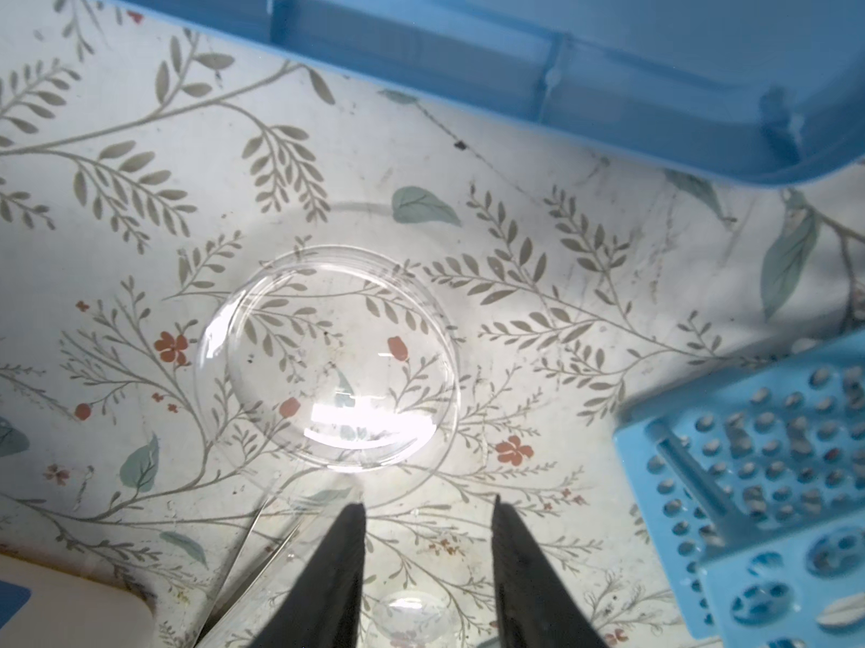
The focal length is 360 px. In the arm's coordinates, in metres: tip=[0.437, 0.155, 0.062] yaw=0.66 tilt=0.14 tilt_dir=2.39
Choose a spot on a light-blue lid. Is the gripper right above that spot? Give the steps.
Light-blue lid: at (659, 68)
Where the gripper would land: (428, 406)
Error right in the image ≈ 0.064 m
Error up in the image ≈ 0.106 m
Image right, in the arm's axes = (cos(yaw), sin(yaw)) = (cos(0.66), sin(0.66)) = (0.790, 0.613)
Image up, in the arm's axes = (-sin(yaw), cos(yaw)) = (-0.613, 0.790)
Move = error right × image right + error up × image up = 0.064 × (0.790, 0.613) + 0.106 × (-0.613, 0.790) = (-0.014, 0.123) m
Goal = tip + move = (0.437, 0.155) + (-0.014, 0.123) = (0.423, 0.278) m
Distance to move = √((-0.014)² + 0.123²) = 0.124 m
Lined up (within 0.02 m)? 0.124 ≥ 0.02, so no
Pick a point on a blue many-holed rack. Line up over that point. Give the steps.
Blue many-holed rack: at (828, 449)
Where the gripper would land: (428, 406)
Error right in the image ≈ 0.148 m
Error up in the image ≈ -0.010 m
Image right, in the arm's axes = (cos(yaw), sin(yaw)) = (cos(0.66), sin(0.66)) = (0.790, 0.613)
Image up, in the arm's axes = (-sin(yaw), cos(yaw)) = (-0.613, 0.790)
Move = error right × image right + error up × image up = 0.148 × (0.790, 0.613) + (-0.010) × (-0.613, 0.790) = (0.123, 0.083) m
Goal = tip + move = (0.437, 0.155) + (0.123, 0.083) = (0.560, 0.238) m
Distance to move = √(0.123² + 0.083²) = 0.148 m
Lined up to begin with (within 0.02 m)? 0.148 ≥ 0.02, so no
